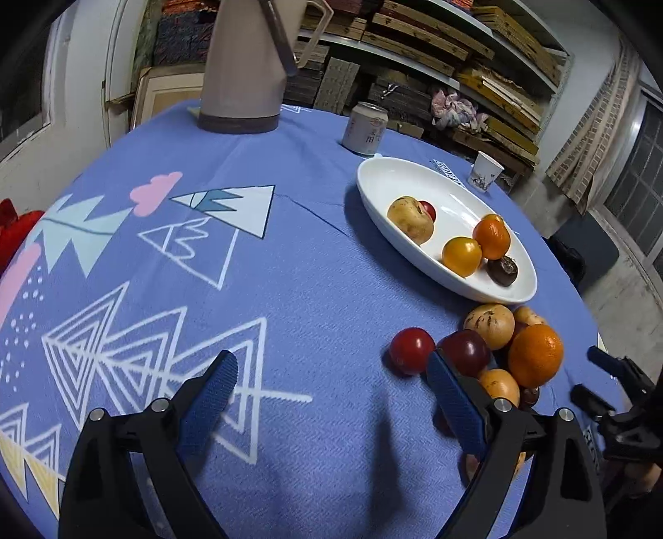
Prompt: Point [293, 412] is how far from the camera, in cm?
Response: About 12.3 cm.

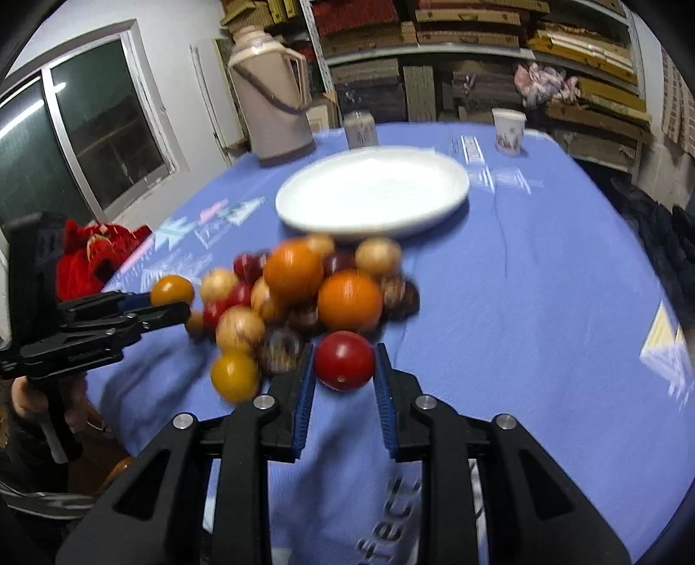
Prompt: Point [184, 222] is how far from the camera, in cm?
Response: About 48.3 cm.

